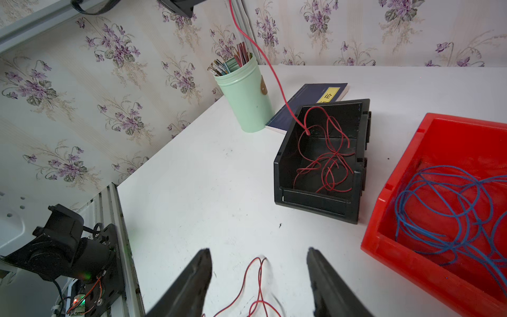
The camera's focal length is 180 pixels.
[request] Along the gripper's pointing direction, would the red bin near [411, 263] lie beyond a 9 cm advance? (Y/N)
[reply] N
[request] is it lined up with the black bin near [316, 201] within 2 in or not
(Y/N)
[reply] N
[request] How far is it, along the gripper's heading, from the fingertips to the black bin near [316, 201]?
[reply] 14.1 cm
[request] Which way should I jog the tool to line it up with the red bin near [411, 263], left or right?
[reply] right
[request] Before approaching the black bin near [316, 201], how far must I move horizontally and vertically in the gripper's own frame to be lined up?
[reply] right: 8.6 cm; down: 7.9 cm
